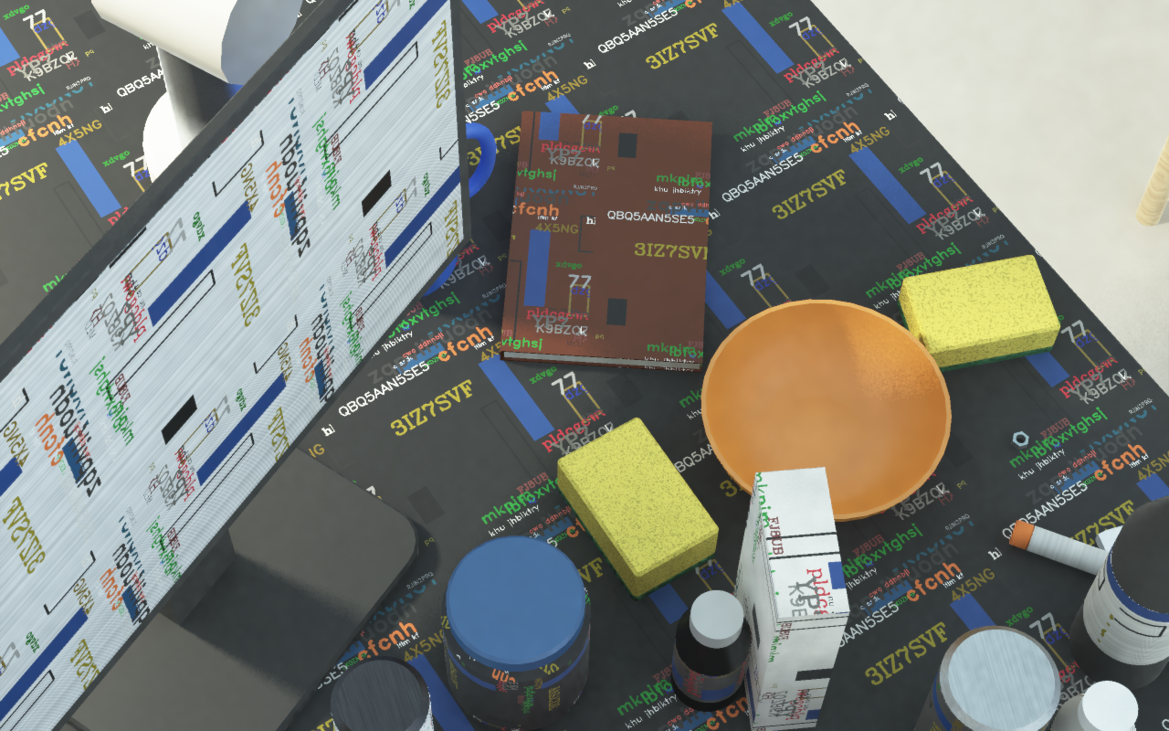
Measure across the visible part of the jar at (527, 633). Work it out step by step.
Real size ≈ 8.2 cm
Endpoints: (443, 633), (589, 633)
Apparent size = 589 - 443 = 146 px
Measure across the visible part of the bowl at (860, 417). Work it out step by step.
Real size ≈ 15.5 cm
Endpoints: (706, 369), (946, 444)
Apparent size = √((946 - 706)² + (444 - 369)²) = 251 px
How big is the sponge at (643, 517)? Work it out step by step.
Real size ≈ 9.9 cm
Endpoints: (591, 441), (682, 574)
Apparent size = √((682 - 591)² + (574 - 441)²) = 161 px
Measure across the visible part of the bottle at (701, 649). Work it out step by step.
Real size ≈ 4.2 cm
Endpoints: (674, 645), (747, 656)
Apparent size = √((747 - 674)² + (656 - 645)²) = 74 px
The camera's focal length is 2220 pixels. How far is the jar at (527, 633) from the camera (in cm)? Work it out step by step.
Distance from the camera = focal length × real size / apparent size = 2220 × 8.2 / 146 = 124.7 cm
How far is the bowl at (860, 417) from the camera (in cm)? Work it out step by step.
Distance from the camera = focal length × real size / apparent size = 2220 × 15.5 / 251 = 137.1 cm
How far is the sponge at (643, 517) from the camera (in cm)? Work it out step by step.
Distance from the camera = focal length × real size / apparent size = 2220 × 9.9 / 161 = 136.5 cm
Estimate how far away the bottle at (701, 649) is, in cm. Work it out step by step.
Distance from the camera = focal length × real size / apparent size = 2220 × 4.2 / 74 = 126.0 cm
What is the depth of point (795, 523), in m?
1.196
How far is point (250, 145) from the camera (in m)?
1.071
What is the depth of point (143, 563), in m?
1.217
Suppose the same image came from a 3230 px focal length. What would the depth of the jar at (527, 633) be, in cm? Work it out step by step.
Distance from the camera = focal length × real size / apparent size = 3230 × 8.2 / 146 = 181.4 cm
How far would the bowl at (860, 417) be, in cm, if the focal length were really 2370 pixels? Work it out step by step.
Distance from the camera = focal length × real size / apparent size = 2370 × 15.5 / 251 = 146.4 cm
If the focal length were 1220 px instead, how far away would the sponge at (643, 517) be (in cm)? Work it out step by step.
Distance from the camera = focal length × real size / apparent size = 1220 × 9.9 / 161 = 75.0 cm
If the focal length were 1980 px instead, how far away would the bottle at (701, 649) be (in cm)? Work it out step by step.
Distance from the camera = focal length × real size / apparent size = 1980 × 4.2 / 74 = 112.4 cm
